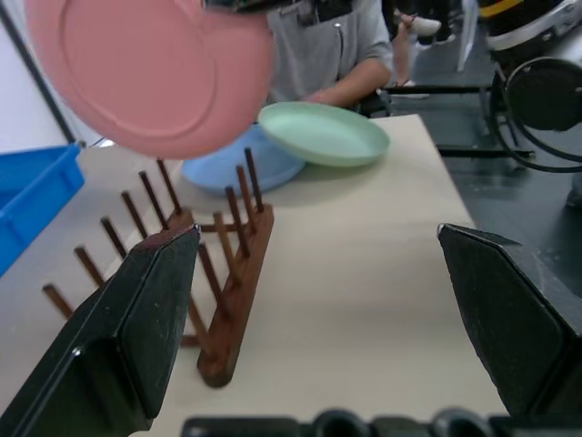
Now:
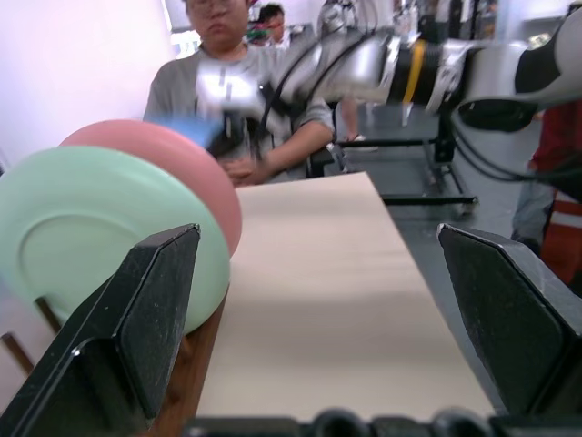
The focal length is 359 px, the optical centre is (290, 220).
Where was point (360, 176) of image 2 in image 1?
[413, 118]
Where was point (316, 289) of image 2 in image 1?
[363, 225]
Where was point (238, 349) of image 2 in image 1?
[288, 273]
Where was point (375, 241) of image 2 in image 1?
[425, 183]
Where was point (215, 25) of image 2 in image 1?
out of view
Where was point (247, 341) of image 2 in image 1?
[296, 268]
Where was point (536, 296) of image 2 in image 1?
on the gripper
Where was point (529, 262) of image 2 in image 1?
on the gripper
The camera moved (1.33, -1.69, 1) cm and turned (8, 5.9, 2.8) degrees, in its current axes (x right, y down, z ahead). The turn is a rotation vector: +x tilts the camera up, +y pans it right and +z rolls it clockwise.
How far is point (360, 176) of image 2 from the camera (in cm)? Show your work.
In image 1: (413, 118)
Lens distortion: small
Corrected for the turn = (413, 118) rotated by (-8, -5.9, -2.8) degrees = (366, 168)
Disparity in y = 168 - 176 = -8 px, too small to triangulate
Depth ~ 64.6 cm
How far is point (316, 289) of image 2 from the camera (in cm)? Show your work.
In image 1: (363, 225)
Lens distortion: small
Corrected for the turn = (363, 225) rotated by (-8, -5.9, -2.8) degrees = (327, 272)
Disparity in y = 272 - 289 = -17 px
Pixels from centre = 272 - 220 = 52 px
Depth = (focal length * move down - pixels from centre * move ahead) / disparity = (359 * (-1.69) - 52 * 1) / (-17) = (-606.71 - 52) / (-17) = -658.71 / (-17) = 38.7 cm
